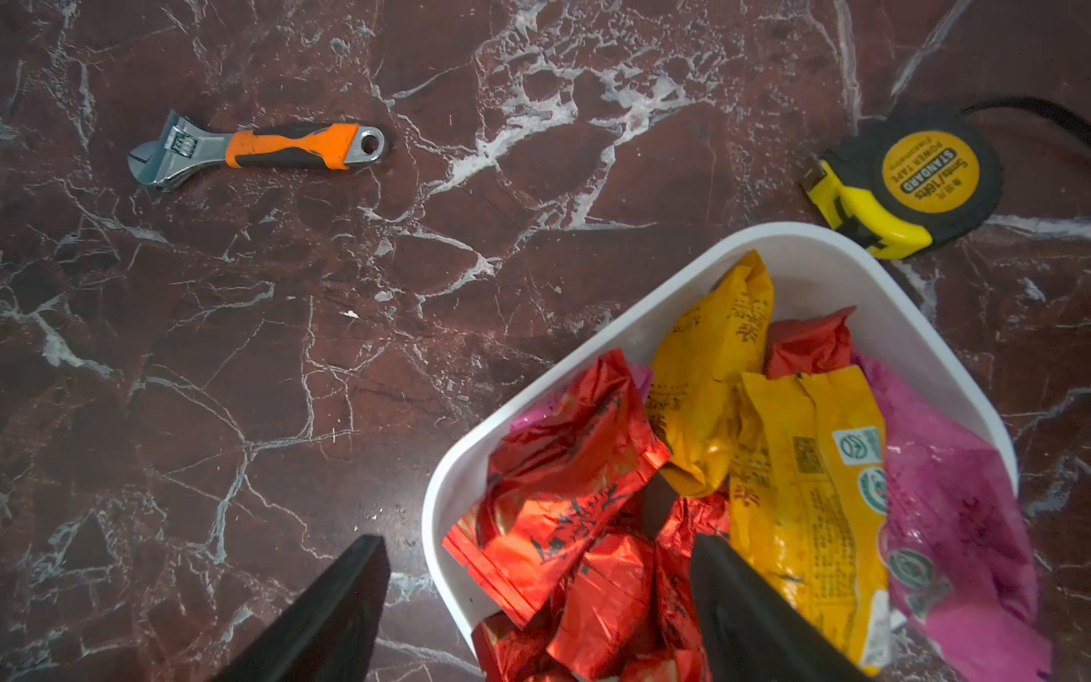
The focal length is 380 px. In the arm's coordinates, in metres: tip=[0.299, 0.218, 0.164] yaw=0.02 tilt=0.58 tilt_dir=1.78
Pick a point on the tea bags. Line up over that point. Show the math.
Tea bags: pixel (591, 489)
Spot straight below the gripper: (559, 475)
Gap right in the picture ≈ 0.014 m
Gap up in the picture ≈ -0.006 m
Picture right, in the arm's axes = (cos(yaw), sin(yaw)) = (cos(0.02), sin(0.02)) = (1.000, 0.020)
Picture up, in the arm's axes = (-sin(yaw), cos(yaw)) = (-0.020, 1.000)
Move = gap right × picture right + gap up × picture up = 0.014 × (1.000, 0.020) + (-0.006) × (-0.020, 1.000) = (0.014, -0.006) m
Target = tip + move = (0.299, 0.218) + (0.014, -0.006) = (0.313, 0.212) m
Distance to move = √(0.014² + (-0.006)²) = 0.015 m
Lined up already (within 0.02 m)? 0.015 < 0.02, so yes
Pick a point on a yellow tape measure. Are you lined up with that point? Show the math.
Yellow tape measure: pixel (908, 177)
Spot straight below the gripper: (559, 475)
Gap right in the picture ≈ 0.176 m
Gap up in the picture ≈ 0.138 m
Picture right, in the arm's axes = (cos(yaw), sin(yaw)) = (cos(0.02), sin(0.02)) = (1.000, 0.020)
Picture up, in the arm's axes = (-sin(yaw), cos(yaw)) = (-0.020, 1.000)
Move = gap right × picture right + gap up × picture up = 0.176 × (1.000, 0.020) + 0.138 × (-0.020, 1.000) = (0.173, 0.142) m
Target = tip + move = (0.299, 0.218) + (0.173, 0.142) = (0.472, 0.360) m
Distance to move = √(0.173² + 0.142²) = 0.224 m
Lined up (within 0.02 m)? 0.224 ≥ 0.02, so no
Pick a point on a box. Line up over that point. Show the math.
Box: pixel (785, 234)
Spot straight below the gripper: (559, 475)
Gap right in the picture ≈ 0.101 m
Gap up in the picture ≈ 0.102 m
Picture right, in the arm's axes = (cos(yaw), sin(yaw)) = (cos(0.02), sin(0.02)) = (1.000, 0.020)
Picture up, in the arm's axes = (-sin(yaw), cos(yaw)) = (-0.020, 1.000)
Move = gap right × picture right + gap up × picture up = 0.101 × (1.000, 0.020) + 0.102 × (-0.020, 1.000) = (0.099, 0.104) m
Target = tip + move = (0.299, 0.218) + (0.099, 0.104) = (0.398, 0.322) m
Distance to move = √(0.099² + 0.104²) = 0.144 m
Lined up already (within 0.02 m)? 0.144 ≥ 0.02, so no
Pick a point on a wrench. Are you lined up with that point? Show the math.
Wrench: pixel (258, 147)
Spot straight below the gripper: (559, 475)
Gap right in the picture ≈ -0.215 m
Gap up in the picture ≈ 0.188 m
Picture right, in the arm's axes = (cos(yaw), sin(yaw)) = (cos(0.02), sin(0.02)) = (1.000, 0.020)
Picture up, in the arm's axes = (-sin(yaw), cos(yaw)) = (-0.020, 1.000)
Move = gap right × picture right + gap up × picture up = -0.215 × (1.000, 0.020) + 0.188 × (-0.020, 1.000) = (-0.219, 0.184) m
Target = tip + move = (0.299, 0.218) + (-0.219, 0.184) = (0.080, 0.402) m
Distance to move = √((-0.219)² + 0.184²) = 0.286 m
Lined up (within 0.02 m)? 0.286 ≥ 0.02, so no
